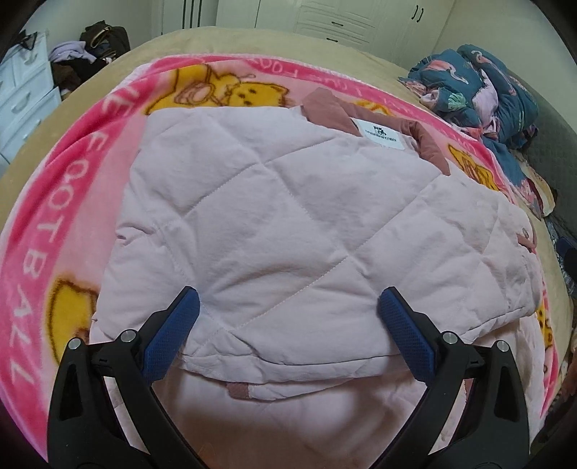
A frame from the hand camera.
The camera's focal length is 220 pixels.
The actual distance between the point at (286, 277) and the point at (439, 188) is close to 142 mm.
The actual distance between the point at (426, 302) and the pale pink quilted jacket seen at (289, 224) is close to 91 mm.
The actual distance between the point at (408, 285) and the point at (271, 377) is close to 87 mm.
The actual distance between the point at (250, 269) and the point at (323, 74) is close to 512 mm.
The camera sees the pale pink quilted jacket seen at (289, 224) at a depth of 115 mm.
